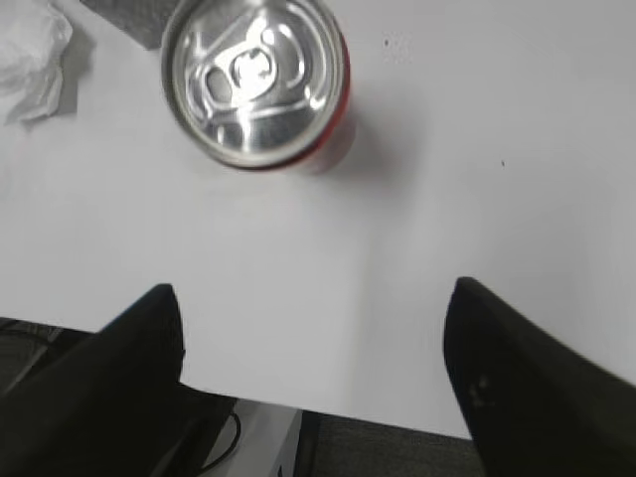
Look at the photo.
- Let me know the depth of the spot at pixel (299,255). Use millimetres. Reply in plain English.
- Seen from the camera, the spot at pixel (299,255) lies at a depth of 282 millimetres.
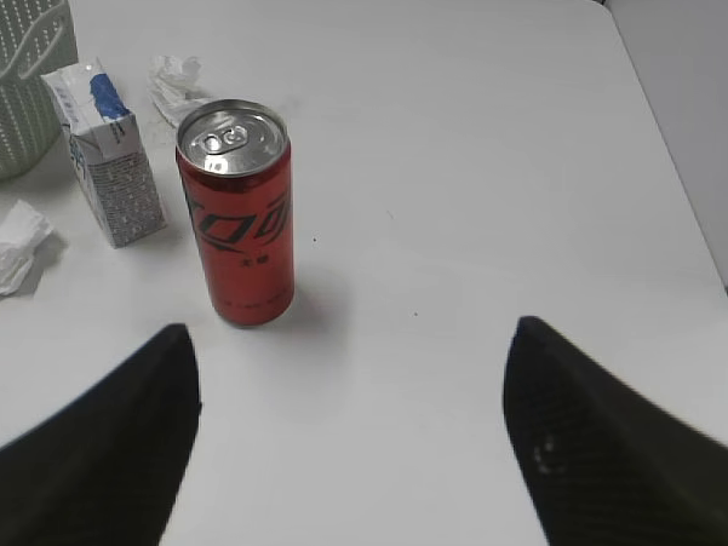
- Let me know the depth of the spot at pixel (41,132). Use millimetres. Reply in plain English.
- Seen from the camera, the spot at pixel (41,132) lies at a depth of 433 millimetres.
